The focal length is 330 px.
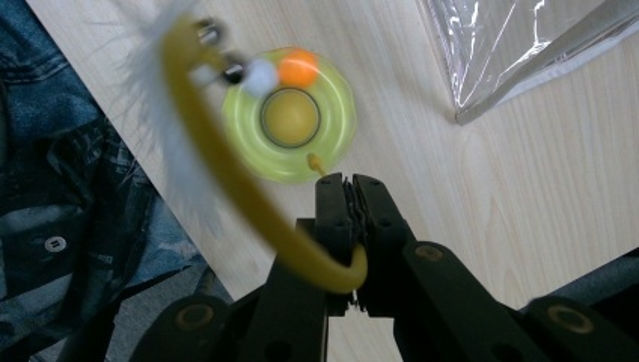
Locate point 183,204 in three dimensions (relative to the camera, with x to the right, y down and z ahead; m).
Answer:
(-0.109, 0.019, 0.262)

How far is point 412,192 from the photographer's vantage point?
0.962ft

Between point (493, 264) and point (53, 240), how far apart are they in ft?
1.250

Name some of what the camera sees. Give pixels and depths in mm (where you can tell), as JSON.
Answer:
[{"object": "curved yellow rod", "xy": [219, 168]}, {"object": "clear plastic bag", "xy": [519, 46]}, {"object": "white feather", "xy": [162, 113], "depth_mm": 241}, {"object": "orange ball", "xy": [297, 68]}]

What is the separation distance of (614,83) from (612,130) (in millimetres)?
44

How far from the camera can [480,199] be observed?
308mm

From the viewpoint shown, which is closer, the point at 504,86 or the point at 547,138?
the point at 504,86

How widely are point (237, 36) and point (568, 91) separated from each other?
0.290 meters

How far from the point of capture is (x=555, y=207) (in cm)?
32.6

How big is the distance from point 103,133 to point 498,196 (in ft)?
1.136

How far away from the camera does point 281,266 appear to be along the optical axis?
0.231 feet

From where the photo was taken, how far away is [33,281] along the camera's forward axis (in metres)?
0.220

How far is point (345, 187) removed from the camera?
114 mm

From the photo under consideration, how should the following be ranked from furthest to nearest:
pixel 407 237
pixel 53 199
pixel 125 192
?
pixel 125 192
pixel 53 199
pixel 407 237

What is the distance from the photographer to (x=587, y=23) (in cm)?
27.4

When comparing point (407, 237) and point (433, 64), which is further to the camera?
point (433, 64)

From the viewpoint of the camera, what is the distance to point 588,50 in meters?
0.276

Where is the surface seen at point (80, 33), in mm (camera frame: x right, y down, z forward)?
(-160, -99, 219)
